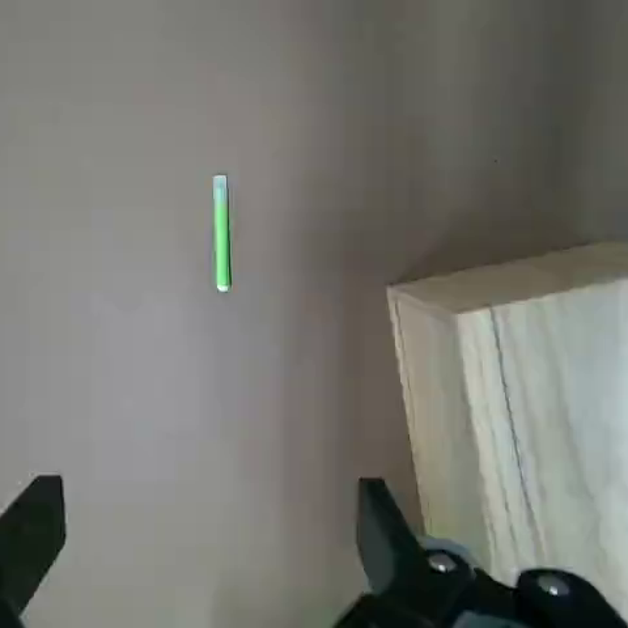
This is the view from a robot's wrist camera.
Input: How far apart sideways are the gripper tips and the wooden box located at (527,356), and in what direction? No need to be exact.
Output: right 238 mm
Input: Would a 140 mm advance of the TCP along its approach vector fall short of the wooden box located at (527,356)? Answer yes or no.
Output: yes
